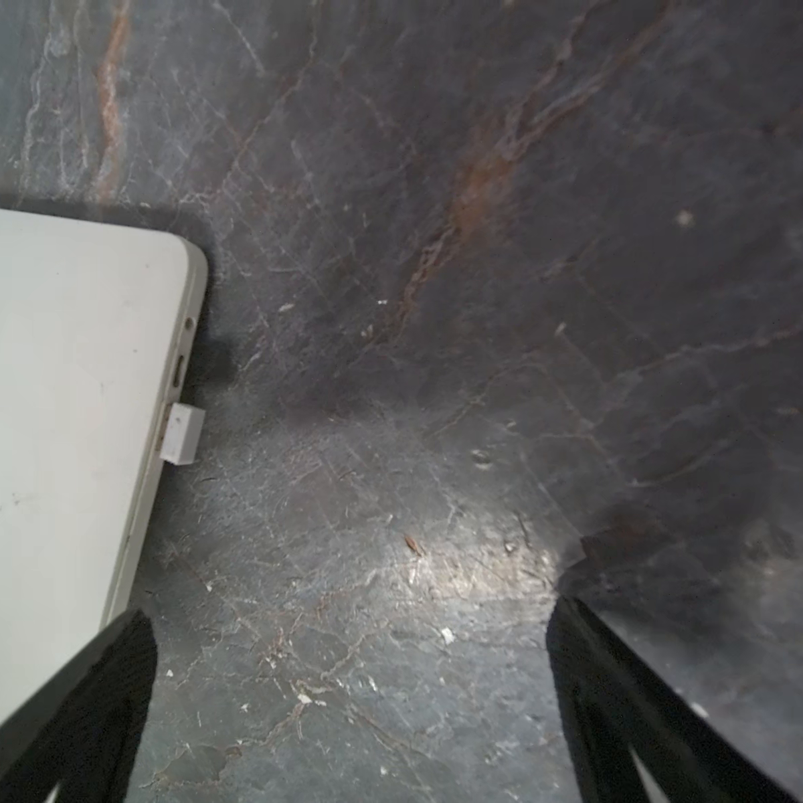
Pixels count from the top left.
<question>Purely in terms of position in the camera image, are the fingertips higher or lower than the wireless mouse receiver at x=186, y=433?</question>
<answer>Lower</answer>
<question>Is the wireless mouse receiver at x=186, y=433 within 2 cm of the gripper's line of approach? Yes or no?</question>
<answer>No</answer>
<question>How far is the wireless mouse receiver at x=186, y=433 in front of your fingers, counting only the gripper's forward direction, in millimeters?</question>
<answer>Approx. 50 mm</answer>
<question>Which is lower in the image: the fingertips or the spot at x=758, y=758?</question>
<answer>The spot at x=758, y=758</answer>
